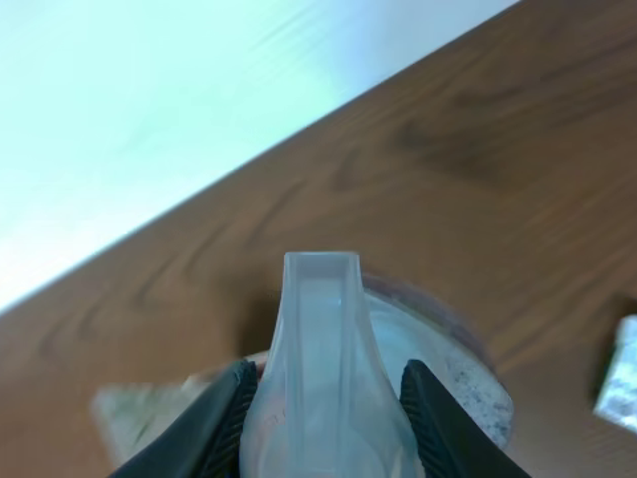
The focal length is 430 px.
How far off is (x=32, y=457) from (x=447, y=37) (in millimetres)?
809

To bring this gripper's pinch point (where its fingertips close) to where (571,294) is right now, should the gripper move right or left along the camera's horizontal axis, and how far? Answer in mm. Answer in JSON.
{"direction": "right", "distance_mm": 235}

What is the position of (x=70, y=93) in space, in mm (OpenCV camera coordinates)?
(-215, -126, 373)

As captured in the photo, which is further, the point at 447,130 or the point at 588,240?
the point at 447,130

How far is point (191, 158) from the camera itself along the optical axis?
0.520 metres

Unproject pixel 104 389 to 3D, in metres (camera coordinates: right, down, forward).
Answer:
(-0.302, 0.212, 0.606)

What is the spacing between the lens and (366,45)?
449 mm

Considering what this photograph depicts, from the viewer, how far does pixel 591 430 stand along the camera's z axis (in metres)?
0.371

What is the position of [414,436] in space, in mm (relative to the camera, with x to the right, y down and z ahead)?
(17, 34, 75)

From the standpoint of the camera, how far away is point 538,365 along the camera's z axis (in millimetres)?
397

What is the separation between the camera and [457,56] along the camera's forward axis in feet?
1.601

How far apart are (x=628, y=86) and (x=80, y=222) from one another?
645mm

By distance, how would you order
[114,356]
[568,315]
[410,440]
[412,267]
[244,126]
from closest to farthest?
1. [410,440]
2. [568,315]
3. [412,267]
4. [244,126]
5. [114,356]

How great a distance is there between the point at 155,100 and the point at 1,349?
572mm

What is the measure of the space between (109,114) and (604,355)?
506 mm

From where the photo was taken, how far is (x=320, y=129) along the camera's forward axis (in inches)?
21.35

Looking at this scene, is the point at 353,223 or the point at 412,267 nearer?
the point at 412,267

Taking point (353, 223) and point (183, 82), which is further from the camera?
point (353, 223)

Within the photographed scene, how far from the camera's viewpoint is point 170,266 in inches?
23.61

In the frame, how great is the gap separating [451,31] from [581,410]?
0.407m

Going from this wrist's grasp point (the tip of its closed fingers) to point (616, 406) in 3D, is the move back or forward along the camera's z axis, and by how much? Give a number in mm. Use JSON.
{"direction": "forward", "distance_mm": 254}

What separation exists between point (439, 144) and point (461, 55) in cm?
10.8

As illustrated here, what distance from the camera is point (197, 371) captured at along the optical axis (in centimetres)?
54.9

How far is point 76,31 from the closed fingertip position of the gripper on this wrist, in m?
0.348

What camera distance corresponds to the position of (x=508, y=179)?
0.440 meters

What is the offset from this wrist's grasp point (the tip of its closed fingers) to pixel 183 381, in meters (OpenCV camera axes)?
(-0.174, 0.149, 0.460)

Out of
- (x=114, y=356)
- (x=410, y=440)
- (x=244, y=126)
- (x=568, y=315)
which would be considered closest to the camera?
(x=410, y=440)
